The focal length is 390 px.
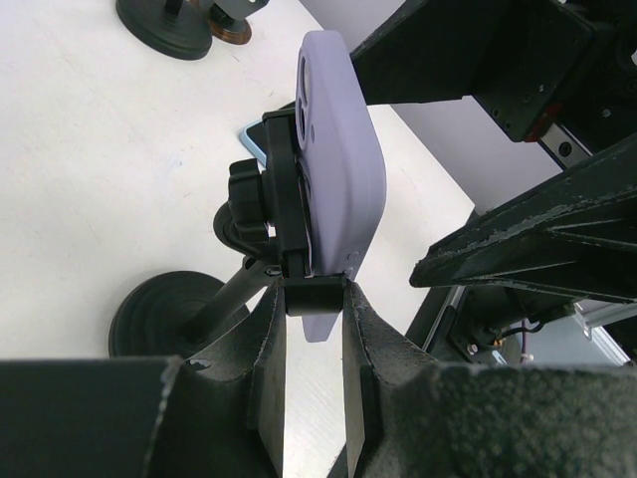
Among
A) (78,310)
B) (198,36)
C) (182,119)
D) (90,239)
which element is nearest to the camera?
(78,310)

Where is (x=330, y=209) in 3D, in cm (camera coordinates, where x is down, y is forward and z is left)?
(-1.1, 12.1, -0.3)

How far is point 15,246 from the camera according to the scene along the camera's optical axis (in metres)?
0.27

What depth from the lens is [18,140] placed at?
30.3 centimetres

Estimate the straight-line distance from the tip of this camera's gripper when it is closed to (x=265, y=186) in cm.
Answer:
4.5

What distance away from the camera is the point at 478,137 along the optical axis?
0.75m

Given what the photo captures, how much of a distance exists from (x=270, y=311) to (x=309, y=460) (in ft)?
0.85

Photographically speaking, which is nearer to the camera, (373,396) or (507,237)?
(373,396)

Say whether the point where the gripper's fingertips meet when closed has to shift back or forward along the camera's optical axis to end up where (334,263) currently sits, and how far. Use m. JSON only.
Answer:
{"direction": "back", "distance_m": 0.018}

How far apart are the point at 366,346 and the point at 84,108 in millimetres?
378

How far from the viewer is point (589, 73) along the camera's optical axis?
0.15m

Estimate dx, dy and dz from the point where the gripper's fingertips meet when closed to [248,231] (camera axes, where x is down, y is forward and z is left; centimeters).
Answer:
(-2.3, 0.7, 2.7)

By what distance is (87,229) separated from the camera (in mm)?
301

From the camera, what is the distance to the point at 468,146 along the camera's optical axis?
0.76m

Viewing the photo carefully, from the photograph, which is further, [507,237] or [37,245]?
[37,245]

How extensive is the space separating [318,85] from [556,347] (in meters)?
0.71

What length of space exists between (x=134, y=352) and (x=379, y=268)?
301mm

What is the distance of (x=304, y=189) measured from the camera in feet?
0.48

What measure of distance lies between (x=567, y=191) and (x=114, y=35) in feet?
1.57

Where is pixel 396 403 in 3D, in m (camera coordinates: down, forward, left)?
(0.019, 0.047, -0.009)

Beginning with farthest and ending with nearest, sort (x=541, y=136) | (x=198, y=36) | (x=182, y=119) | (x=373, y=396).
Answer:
(x=198, y=36) > (x=182, y=119) > (x=541, y=136) > (x=373, y=396)

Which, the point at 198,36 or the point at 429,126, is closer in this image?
the point at 198,36

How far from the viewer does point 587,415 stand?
1.23 inches

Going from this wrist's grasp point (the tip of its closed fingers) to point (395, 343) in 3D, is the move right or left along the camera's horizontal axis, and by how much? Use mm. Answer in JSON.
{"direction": "right", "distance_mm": 18}

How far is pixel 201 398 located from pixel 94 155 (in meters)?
0.35

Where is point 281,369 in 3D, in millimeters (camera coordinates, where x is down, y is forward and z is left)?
(36, 113, 11)

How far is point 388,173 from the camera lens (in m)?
0.61
